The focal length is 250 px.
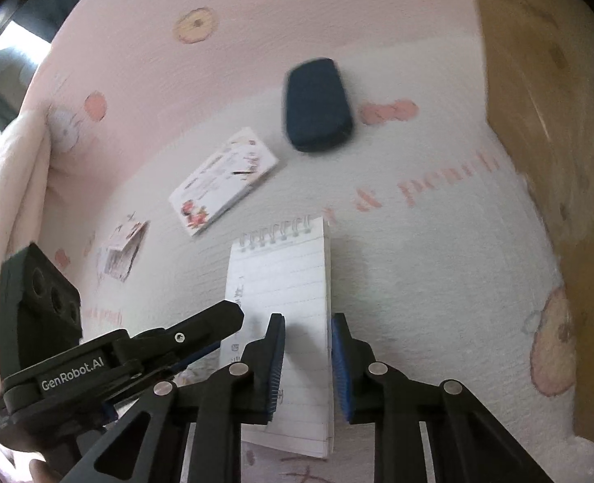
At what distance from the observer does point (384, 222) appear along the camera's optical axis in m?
0.15

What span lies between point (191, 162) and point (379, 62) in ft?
0.89

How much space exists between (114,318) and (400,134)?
37.0 cm

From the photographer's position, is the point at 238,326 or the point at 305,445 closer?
the point at 305,445

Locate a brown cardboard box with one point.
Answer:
(557, 150)

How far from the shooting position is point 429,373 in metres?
0.10

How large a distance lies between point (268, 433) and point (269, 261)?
0.10 m

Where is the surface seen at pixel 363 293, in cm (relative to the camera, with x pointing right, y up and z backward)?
(3.8, -3.0, -13.7)

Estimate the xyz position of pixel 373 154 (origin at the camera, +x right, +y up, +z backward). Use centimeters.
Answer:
(5.8, 6.7, -17.8)

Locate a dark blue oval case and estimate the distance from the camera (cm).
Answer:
(317, 103), 22.3 cm

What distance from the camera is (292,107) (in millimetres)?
239

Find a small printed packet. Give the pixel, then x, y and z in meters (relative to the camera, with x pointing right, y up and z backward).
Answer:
(121,249), at (-0.250, -0.007, -0.294)

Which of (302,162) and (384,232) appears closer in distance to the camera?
(384,232)

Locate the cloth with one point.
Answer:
(426, 265)

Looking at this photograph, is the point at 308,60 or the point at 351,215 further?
the point at 308,60

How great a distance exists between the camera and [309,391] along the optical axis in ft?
0.36

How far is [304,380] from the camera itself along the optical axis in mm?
113

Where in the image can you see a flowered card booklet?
[223, 179]

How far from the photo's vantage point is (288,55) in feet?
0.92

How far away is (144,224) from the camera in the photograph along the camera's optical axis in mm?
294

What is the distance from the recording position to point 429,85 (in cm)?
18.8

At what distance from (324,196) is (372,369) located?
0.13m
